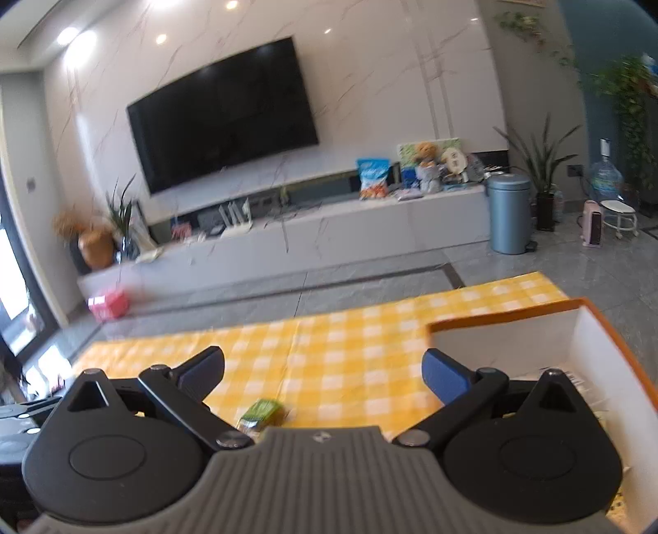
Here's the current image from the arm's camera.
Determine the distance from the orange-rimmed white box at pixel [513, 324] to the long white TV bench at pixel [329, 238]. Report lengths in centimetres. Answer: About 149.7 cm, straight-line.
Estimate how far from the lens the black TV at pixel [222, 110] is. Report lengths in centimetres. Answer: Close to 167.1 cm.
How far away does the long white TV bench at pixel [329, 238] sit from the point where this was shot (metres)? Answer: Somewhere near 1.767 m.
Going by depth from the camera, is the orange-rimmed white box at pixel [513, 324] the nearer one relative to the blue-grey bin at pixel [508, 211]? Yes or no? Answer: yes
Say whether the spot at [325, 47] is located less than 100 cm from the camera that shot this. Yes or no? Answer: no
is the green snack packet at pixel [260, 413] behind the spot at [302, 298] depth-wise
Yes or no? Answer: no
